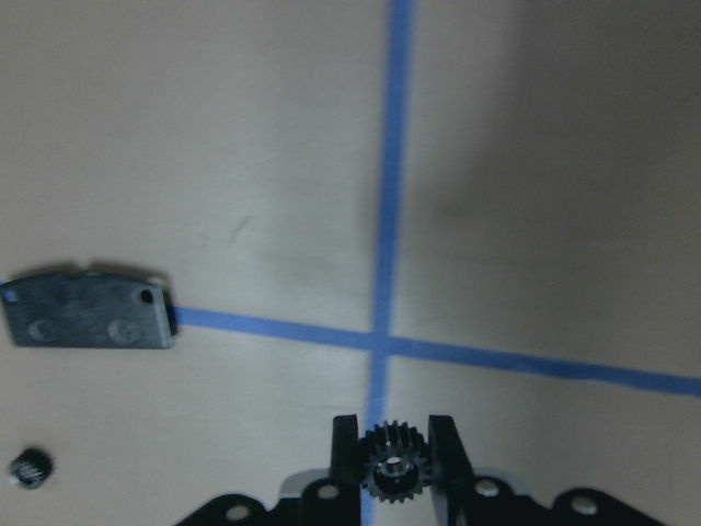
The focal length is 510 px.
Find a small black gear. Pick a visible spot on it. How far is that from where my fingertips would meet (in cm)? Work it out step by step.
Where the fingertips would meet: at (392, 447), depth ~ 16.0 cm
Small black gear: at (395, 468), depth ~ 15.1 cm
Forward = object depth - fingertip depth = 15.1 - 16.0 = -0.9 cm
Right of the fingertips ~ 0.0 cm
Down from the fingertips ~ 0.3 cm
Straight-line distance = sqrt(forward**2 + right**2 + down**2) = sqrt((-0.9)**2 + 0.0**2 + 0.3**2) = 0.9 cm
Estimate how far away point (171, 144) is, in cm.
23.2
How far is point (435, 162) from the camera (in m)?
0.22
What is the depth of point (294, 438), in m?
0.28
